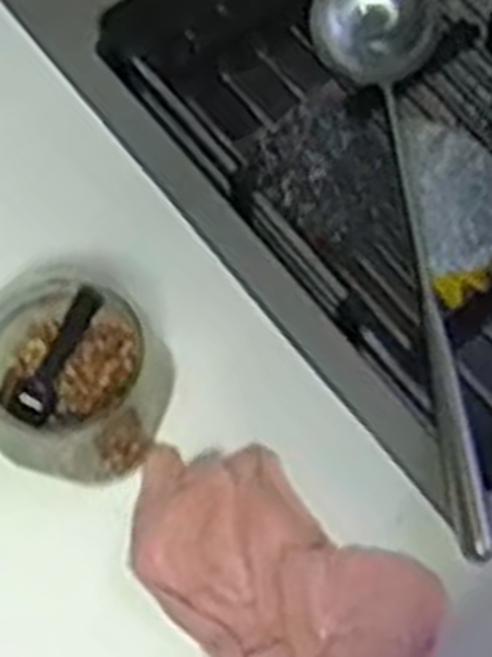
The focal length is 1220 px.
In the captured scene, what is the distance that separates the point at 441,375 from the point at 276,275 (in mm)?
108

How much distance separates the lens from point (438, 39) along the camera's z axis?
83.3cm

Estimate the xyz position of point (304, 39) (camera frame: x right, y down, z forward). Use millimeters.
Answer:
(40, -197, 827)

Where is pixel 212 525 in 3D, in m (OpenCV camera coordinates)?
(-0.016, 0.098, 0.612)

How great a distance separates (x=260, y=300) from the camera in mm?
674

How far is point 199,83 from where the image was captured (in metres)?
0.822

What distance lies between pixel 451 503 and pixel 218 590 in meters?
0.124

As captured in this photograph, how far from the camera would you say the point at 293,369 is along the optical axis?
0.668m

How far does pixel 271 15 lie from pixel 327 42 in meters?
0.043

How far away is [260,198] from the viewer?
0.733 m

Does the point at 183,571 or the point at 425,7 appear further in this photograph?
the point at 425,7

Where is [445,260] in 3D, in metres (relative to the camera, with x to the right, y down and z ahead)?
(0.125, -0.042, 0.755)

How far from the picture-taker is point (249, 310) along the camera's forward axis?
67.7 cm

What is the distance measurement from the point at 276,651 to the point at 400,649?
6.0cm

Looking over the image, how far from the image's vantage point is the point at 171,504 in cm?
62.1

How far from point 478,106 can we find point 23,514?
0.399 meters

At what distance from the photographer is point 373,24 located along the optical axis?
82.9cm

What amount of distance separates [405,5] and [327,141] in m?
0.124

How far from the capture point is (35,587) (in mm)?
677
